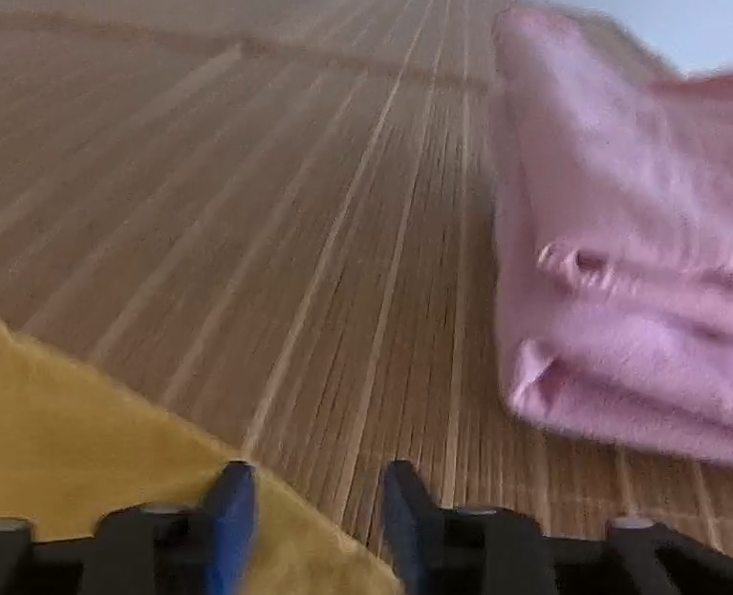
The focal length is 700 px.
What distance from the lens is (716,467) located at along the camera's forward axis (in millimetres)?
209

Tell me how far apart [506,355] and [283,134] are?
254 mm

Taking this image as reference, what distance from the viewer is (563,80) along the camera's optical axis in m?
0.24

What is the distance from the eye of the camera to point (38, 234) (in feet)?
0.88

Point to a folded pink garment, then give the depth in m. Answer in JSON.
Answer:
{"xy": [704, 274], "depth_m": 0.187}

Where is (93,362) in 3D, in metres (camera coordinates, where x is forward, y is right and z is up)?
(0.207, -0.084, -0.020)

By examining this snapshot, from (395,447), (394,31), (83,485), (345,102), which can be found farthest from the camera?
(394,31)

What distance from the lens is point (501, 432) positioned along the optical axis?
212 millimetres

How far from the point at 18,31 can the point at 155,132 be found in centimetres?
30.5

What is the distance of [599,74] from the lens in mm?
266

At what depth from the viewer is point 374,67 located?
581 mm

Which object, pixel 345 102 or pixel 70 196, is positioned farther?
pixel 345 102

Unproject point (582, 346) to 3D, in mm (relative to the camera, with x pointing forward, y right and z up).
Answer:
(180, 57, -13)

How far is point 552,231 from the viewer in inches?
7.31

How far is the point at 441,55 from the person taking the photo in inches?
26.04

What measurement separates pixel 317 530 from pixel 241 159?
0.795 feet

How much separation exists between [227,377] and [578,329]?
105mm

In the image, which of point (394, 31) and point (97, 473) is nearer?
point (97, 473)
